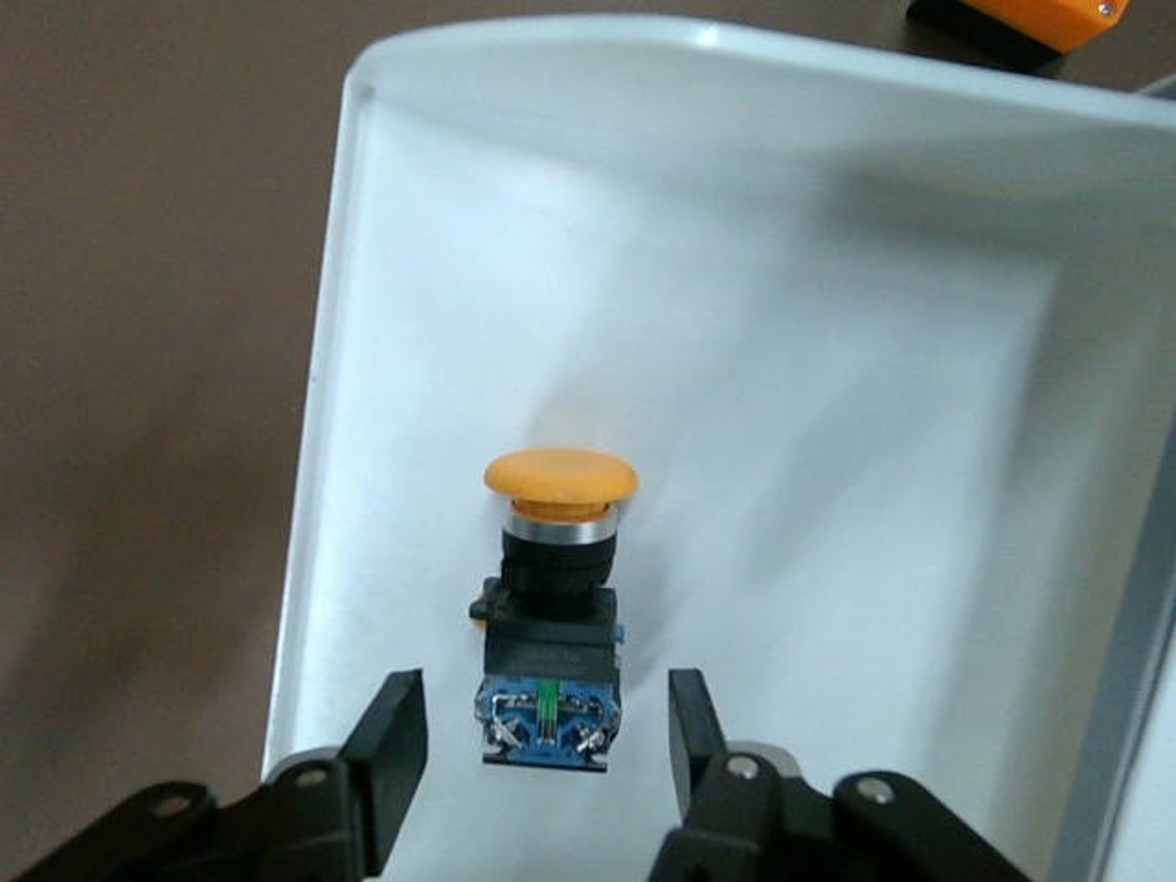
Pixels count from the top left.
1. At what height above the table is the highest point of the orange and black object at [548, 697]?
20.6cm
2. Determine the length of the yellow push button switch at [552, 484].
4.5cm
